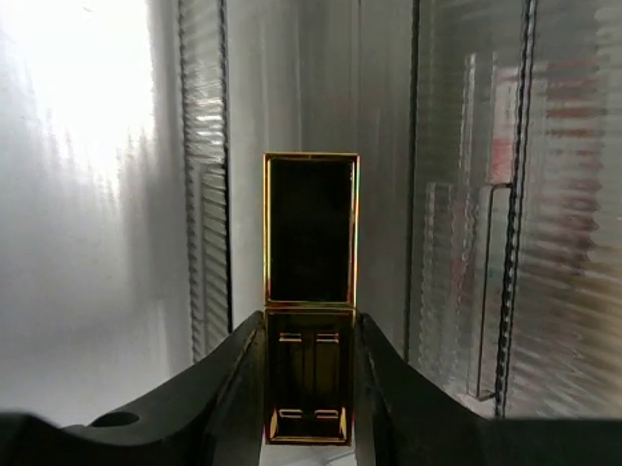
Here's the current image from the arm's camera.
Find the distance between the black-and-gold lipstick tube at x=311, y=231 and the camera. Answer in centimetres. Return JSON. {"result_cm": 12.7}
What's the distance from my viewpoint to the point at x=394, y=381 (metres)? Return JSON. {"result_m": 0.091}
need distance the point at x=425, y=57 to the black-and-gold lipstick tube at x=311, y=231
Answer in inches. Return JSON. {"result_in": 3.5}
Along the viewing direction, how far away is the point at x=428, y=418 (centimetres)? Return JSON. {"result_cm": 7.3}
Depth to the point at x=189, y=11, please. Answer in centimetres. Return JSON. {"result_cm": 20.2}
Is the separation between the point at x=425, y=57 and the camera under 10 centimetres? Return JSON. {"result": false}
